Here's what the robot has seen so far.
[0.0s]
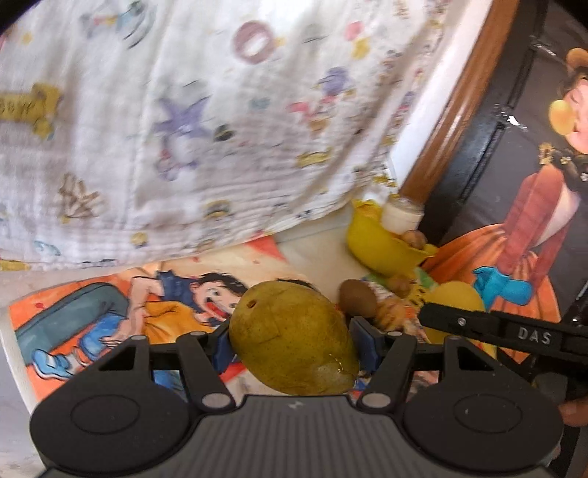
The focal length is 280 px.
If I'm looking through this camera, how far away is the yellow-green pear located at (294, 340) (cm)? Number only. 10.5
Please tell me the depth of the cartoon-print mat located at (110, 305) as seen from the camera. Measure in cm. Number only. 19.9
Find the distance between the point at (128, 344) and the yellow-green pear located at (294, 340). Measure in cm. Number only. 6.4
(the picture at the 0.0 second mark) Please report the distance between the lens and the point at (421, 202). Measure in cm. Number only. 63.0
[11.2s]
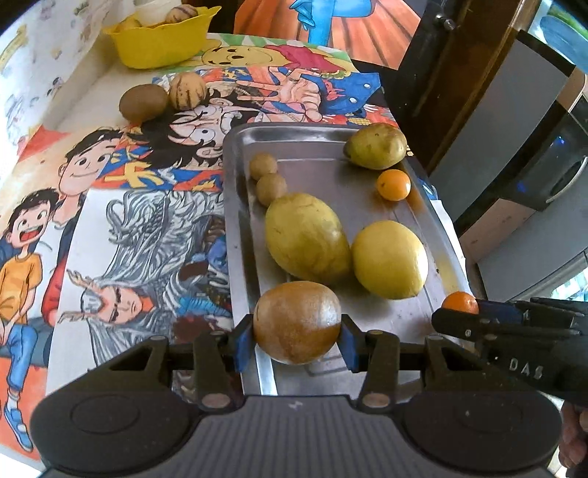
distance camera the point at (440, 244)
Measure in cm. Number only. 23.7
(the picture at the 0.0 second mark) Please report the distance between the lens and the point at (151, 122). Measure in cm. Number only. 14.1
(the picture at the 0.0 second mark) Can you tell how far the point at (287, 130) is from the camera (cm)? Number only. 24.3
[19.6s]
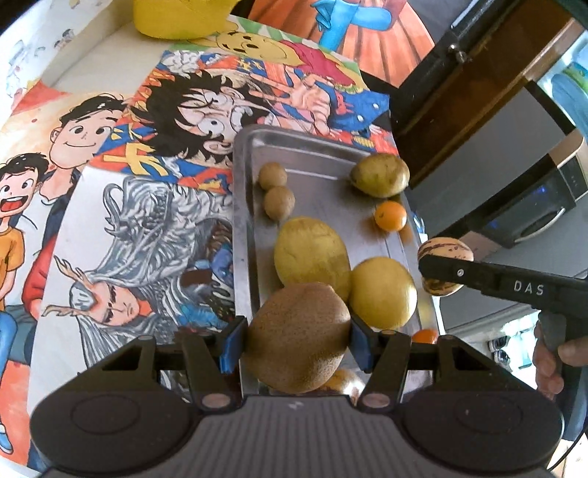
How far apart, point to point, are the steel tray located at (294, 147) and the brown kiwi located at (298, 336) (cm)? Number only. 22.8
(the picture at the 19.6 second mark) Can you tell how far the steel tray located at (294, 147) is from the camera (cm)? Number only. 28.6
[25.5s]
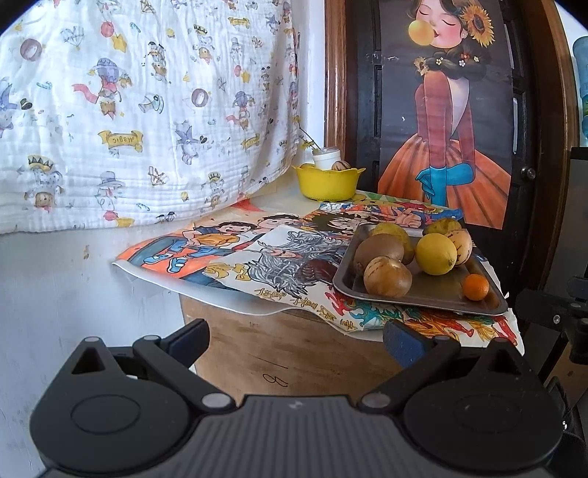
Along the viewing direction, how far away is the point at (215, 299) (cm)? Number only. 26.4
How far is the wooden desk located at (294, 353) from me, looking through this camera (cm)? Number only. 40.7
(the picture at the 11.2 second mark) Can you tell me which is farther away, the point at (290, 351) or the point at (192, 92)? point at (192, 92)
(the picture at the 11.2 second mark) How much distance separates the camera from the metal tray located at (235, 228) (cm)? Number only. 20.4
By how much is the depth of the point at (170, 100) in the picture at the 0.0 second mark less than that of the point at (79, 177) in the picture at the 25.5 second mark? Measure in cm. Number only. 10.6
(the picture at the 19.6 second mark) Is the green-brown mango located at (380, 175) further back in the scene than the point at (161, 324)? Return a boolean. true
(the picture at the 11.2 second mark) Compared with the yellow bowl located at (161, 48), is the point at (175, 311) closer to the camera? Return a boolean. true
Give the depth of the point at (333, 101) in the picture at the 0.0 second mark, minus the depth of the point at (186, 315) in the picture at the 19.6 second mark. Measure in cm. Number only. 9.4
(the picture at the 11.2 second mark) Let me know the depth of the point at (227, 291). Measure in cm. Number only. 18.2
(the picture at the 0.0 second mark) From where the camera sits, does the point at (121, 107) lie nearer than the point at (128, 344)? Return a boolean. false
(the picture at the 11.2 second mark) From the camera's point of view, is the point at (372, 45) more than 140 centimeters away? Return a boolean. false
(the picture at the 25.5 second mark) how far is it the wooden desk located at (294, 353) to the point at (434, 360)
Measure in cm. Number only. 35.6
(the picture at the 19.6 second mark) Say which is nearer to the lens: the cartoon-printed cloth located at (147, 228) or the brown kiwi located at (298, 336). brown kiwi
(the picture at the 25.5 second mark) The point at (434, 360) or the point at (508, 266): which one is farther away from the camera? point at (508, 266)
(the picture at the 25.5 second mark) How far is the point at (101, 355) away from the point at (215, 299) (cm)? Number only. 19.6
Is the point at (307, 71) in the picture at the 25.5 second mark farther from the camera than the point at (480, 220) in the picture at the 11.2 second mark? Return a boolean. true
